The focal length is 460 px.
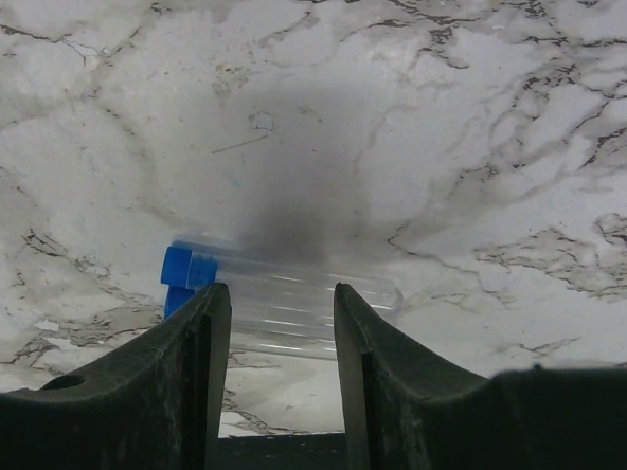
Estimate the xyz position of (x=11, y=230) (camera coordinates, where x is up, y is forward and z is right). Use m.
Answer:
(0.002, 0.145, -0.099)

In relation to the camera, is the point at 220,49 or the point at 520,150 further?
the point at 520,150

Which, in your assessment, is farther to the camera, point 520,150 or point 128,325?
point 128,325

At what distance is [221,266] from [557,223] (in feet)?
0.381

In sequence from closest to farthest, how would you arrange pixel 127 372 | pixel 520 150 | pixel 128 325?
pixel 127 372
pixel 520 150
pixel 128 325

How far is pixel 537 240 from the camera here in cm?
16.2

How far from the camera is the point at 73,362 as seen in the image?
0.186m

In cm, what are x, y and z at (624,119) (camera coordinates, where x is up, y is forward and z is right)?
(3.4, 13.7, 9.1)

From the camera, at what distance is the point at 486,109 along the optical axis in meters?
0.132

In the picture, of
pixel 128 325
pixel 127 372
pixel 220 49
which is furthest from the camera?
pixel 128 325

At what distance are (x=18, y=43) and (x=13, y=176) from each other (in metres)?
0.041

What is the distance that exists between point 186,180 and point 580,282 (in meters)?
0.148

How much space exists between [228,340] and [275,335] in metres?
0.043

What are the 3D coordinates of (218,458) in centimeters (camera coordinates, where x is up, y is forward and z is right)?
(-11.7, 23.8, -5.0)

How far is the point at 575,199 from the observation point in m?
0.153

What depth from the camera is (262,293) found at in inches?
6.66

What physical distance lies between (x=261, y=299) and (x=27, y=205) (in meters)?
0.084

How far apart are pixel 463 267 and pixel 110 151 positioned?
124 millimetres

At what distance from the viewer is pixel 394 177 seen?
0.143m

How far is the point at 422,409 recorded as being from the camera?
0.146 feet

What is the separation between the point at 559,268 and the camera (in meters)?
0.171

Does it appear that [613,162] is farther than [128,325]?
No

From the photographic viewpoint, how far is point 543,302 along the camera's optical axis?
0.595ft
